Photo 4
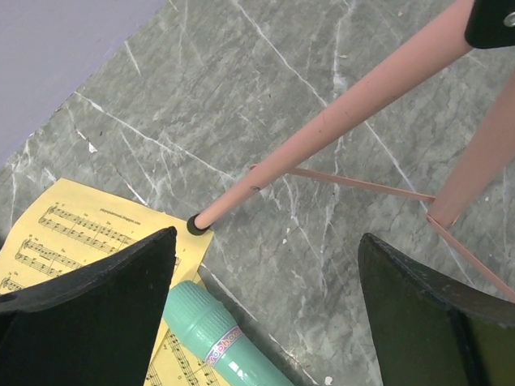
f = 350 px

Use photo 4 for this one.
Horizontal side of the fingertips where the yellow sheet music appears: left
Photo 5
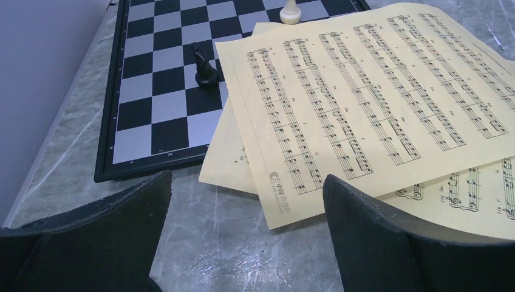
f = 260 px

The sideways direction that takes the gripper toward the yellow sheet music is right.
